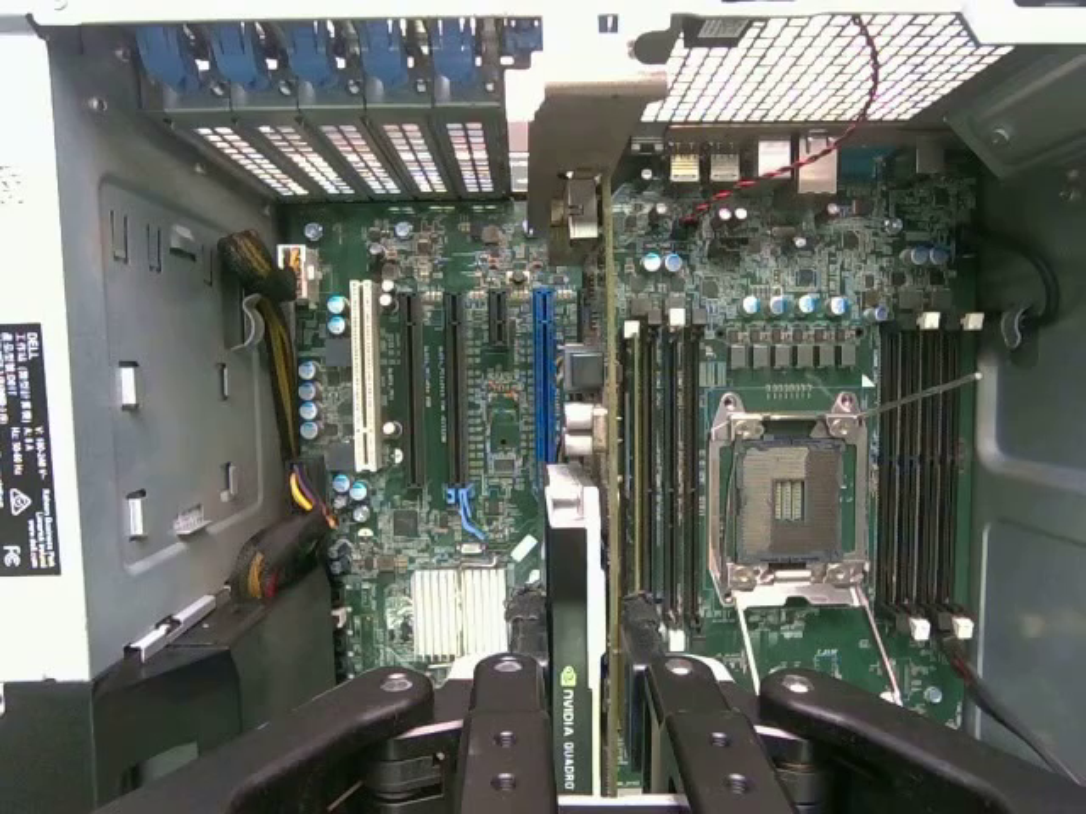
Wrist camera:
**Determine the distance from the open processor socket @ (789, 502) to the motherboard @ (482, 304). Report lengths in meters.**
0.174m.

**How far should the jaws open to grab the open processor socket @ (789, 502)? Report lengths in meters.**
0.077m.

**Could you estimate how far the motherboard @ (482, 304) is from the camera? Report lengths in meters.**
0.312m.

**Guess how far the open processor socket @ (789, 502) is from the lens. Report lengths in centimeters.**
31.9cm.

